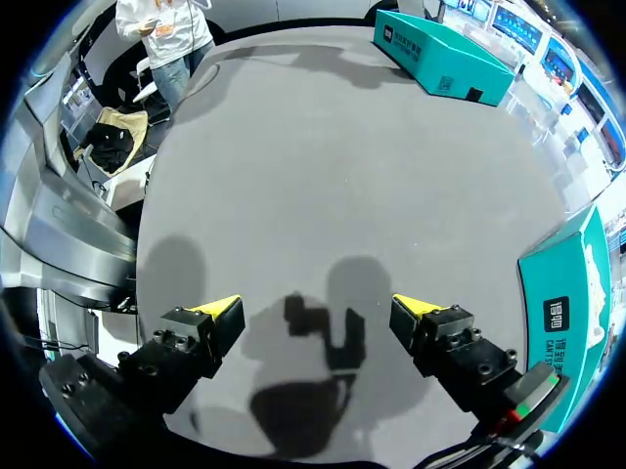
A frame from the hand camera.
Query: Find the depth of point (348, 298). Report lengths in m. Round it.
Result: Roughly 0.22 m from the viewpoint.
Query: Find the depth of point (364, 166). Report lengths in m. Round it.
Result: Roughly 0.29 m from the viewpoint.
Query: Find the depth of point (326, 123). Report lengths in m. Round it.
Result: Roughly 0.32 m from the viewpoint.
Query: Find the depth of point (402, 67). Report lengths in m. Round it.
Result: Roughly 0.41 m from the viewpoint.
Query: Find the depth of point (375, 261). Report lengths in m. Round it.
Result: Roughly 0.24 m from the viewpoint.
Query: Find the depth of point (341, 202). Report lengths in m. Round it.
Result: Roughly 0.26 m from the viewpoint.
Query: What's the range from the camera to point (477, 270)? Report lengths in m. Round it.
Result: Roughly 0.22 m.
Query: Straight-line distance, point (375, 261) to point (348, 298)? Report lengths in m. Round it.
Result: roughly 0.05 m
